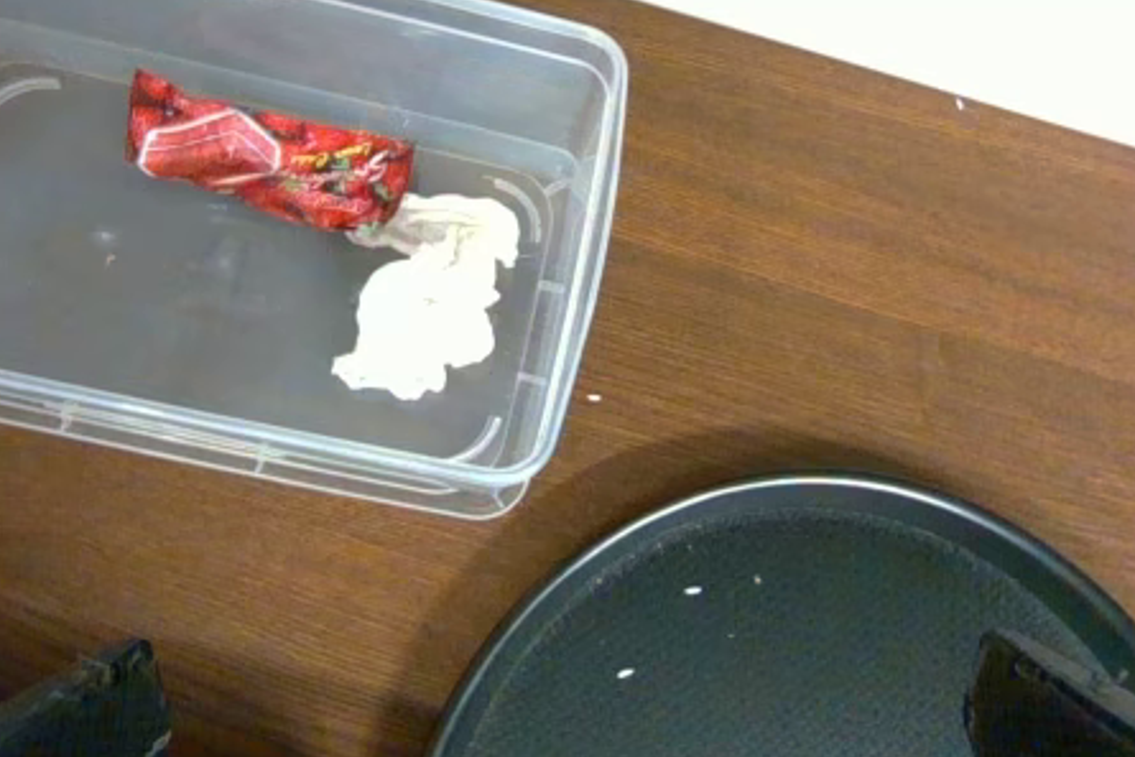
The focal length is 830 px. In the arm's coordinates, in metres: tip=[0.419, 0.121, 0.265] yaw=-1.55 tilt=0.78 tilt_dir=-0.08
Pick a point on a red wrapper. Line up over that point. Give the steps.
Red wrapper: at (266, 156)
Spot straight below the gripper: (505, 663)
Offset right in the image ≈ -0.118 m
Offset up in the image ≈ 0.222 m
Image right, in the arm's axes = (cos(yaw), sin(yaw)) = (cos(-1.55), sin(-1.55)) = (0.021, -1.000)
Image up, in the arm's axes = (-sin(yaw), cos(yaw)) = (1.000, 0.021)
Move = offset right × image right + offset up × image up = -0.118 × (0.021, -1.000) + 0.222 × (1.000, 0.021) = (0.220, 0.123) m
New position = tip + move = (0.419, 0.121) + (0.220, 0.123) = (0.639, 0.244) m
Distance to move = √(0.220² + 0.123²) = 0.252 m
Already lined up (within 0.02 m)? 0.252 ≥ 0.02, so no
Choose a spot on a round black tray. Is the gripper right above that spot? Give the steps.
Round black tray: at (827, 689)
Spot straight below the gripper: (505, 663)
Offset right in the image ≈ 0.143 m
Offset up in the image ≈ -0.010 m
Image right, in the arm's axes = (cos(yaw), sin(yaw)) = (cos(-1.55), sin(-1.55)) = (0.021, -1.000)
Image up, in the arm's axes = (-sin(yaw), cos(yaw)) = (1.000, 0.021)
Move = offset right × image right + offset up × image up = 0.143 × (0.021, -1.000) + (-0.010) × (1.000, 0.021) = (-0.007, -0.143) m
New position = tip + move = (0.419, 0.121) + (-0.007, -0.143) = (0.412, -0.022) m
Distance to move = √((-0.007)² + (-0.143)²) = 0.143 m
Lined up (within 0.02 m)? 0.143 ≥ 0.02, so no
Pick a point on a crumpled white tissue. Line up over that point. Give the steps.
Crumpled white tissue: at (424, 312)
Spot straight below the gripper: (505, 663)
Offset right in the image ≈ -0.041 m
Offset up in the image ≈ 0.146 m
Image right, in the arm's axes = (cos(yaw), sin(yaw)) = (cos(-1.55), sin(-1.55)) = (0.021, -1.000)
Image up, in the arm's axes = (-sin(yaw), cos(yaw)) = (1.000, 0.021)
Move = offset right × image right + offset up × image up = -0.041 × (0.021, -1.000) + 0.146 × (1.000, 0.021) = (0.145, 0.044) m
New position = tip + move = (0.419, 0.121) + (0.145, 0.044) = (0.564, 0.165) m
Distance to move = √(0.145² + 0.044²) = 0.152 m
Already lined up (within 0.02 m)? 0.152 ≥ 0.02, so no
